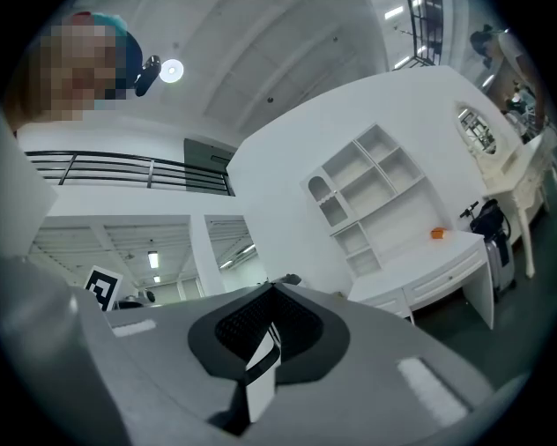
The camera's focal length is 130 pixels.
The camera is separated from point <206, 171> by 2.50 metres.
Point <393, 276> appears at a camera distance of 0.73 metres.
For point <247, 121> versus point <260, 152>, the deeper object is point <247, 121>.
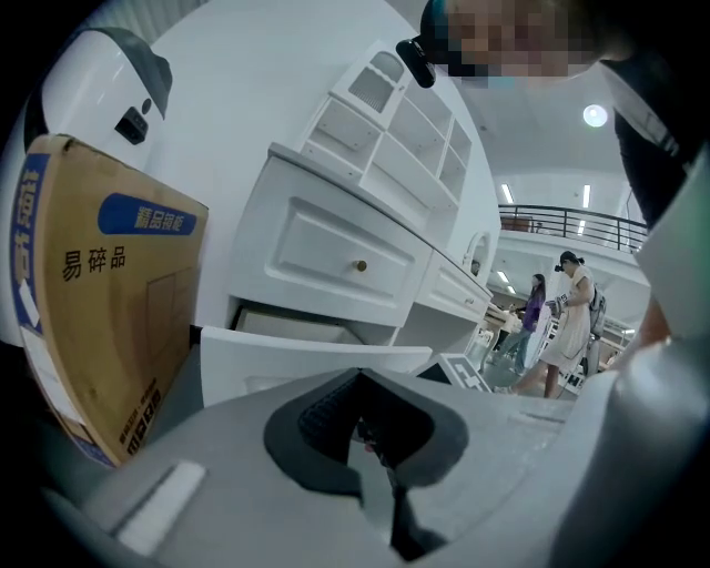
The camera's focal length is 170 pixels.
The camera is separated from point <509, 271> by 4.15 metres.
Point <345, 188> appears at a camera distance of 0.24 metres.
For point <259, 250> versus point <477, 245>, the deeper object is point <477, 245>.
